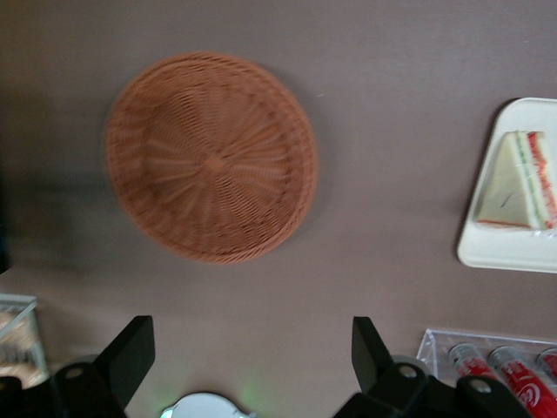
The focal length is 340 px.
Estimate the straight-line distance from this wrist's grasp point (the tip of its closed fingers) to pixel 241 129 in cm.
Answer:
36.1

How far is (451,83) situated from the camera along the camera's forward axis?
45.6 centimetres

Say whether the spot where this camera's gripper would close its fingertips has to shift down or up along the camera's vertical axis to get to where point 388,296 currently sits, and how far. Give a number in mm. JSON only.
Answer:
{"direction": "down", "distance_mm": 93}

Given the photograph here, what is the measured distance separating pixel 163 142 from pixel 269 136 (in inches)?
6.14

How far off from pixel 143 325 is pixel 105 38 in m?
0.46

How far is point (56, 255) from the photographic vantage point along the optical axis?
584 mm

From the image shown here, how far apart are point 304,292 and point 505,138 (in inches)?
15.22

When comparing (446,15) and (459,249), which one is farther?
(459,249)

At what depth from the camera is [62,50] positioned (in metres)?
0.46

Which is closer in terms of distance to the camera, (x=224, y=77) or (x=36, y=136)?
(x=224, y=77)

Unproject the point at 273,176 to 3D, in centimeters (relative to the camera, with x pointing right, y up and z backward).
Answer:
(-1.1, 5.6, -50.2)

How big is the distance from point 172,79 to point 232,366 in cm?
53.0

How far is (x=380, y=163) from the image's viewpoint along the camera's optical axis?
1.644ft

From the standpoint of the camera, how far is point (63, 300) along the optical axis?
621 millimetres

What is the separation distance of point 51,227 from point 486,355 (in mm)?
804

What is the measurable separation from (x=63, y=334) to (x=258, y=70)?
619 millimetres

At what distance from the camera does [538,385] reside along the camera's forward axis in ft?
1.73

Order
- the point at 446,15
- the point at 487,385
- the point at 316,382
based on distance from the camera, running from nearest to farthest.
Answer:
the point at 487,385, the point at 446,15, the point at 316,382

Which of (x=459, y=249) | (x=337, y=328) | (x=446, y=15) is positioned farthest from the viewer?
(x=337, y=328)

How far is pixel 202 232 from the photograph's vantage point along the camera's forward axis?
537mm

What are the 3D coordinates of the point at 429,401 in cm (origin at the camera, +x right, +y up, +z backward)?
(4.4, -5.5, -9.9)

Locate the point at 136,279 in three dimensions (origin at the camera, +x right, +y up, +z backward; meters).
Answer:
(-0.257, -0.116, -0.597)

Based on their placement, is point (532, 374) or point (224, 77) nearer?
point (224, 77)

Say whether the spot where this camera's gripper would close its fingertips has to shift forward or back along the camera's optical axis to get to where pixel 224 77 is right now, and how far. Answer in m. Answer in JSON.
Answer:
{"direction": "forward", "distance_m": 0.271}

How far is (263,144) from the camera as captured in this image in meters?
0.48

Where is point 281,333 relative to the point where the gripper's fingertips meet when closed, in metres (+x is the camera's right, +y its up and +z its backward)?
(0.013, -0.173, -0.468)

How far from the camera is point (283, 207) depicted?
0.51 meters
